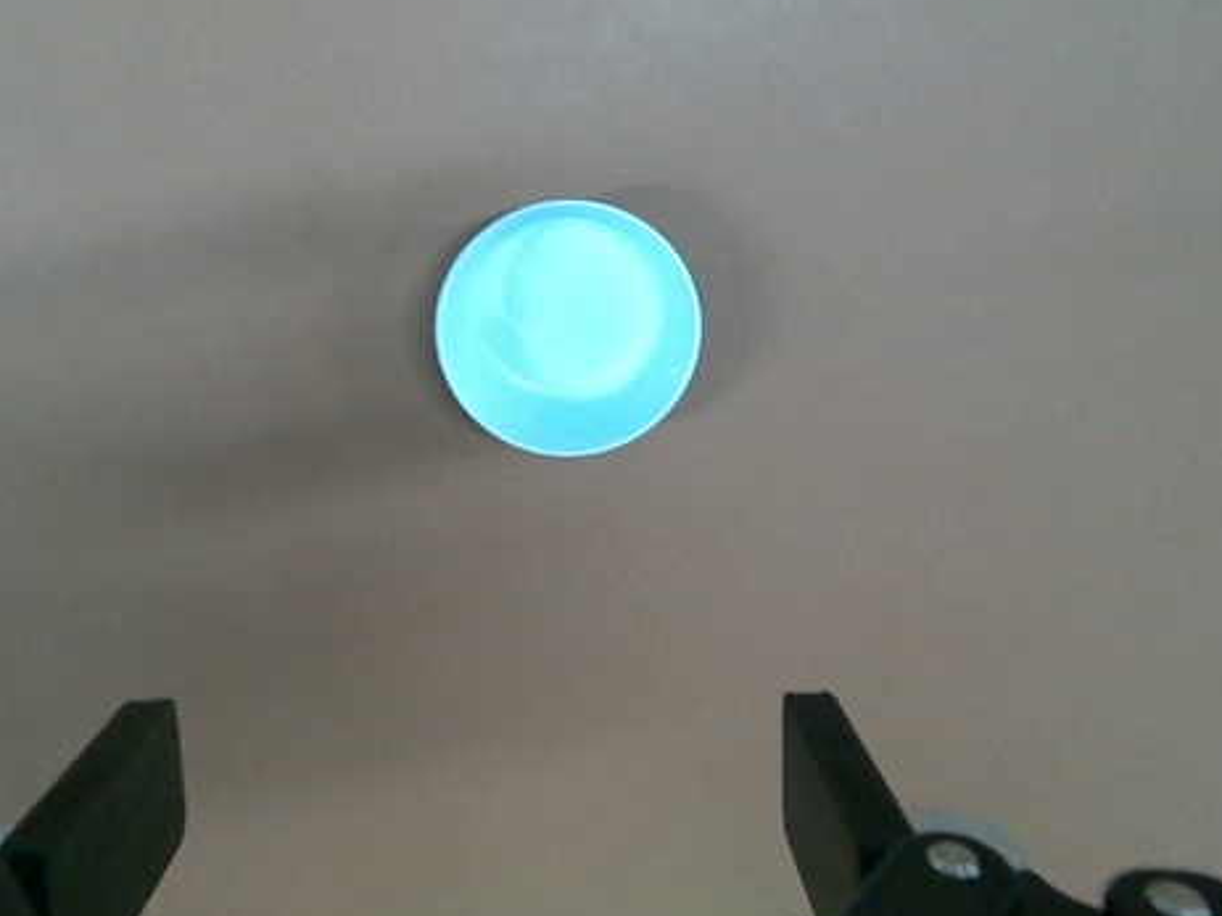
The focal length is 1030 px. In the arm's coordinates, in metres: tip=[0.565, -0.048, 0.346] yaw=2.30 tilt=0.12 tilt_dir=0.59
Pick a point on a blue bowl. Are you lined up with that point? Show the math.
Blue bowl: at (571, 312)
Spot straight below the gripper: (533, 296)
Error right in the picture ≈ 0.019 m
Error up in the picture ≈ -0.007 m
Picture right, in the arm's axes = (cos(yaw), sin(yaw)) = (cos(2.30), sin(2.30)) = (-0.666, 0.746)
Picture up, in the arm's axes = (-sin(yaw), cos(yaw)) = (-0.746, -0.666)
Move = error right × picture right + error up × picture up = 0.019 × (-0.666, 0.746) + (-0.007) × (-0.746, -0.666) = (-0.007, 0.019) m
New position = tip + move = (0.565, -0.048) + (-0.007, 0.019) = (0.558, -0.029) m
Length of the move = √((-0.007)² + 0.019²) = 0.02025 m
Lined up (within 0.02 m)? 0.02025 ≥ 0.02, so no
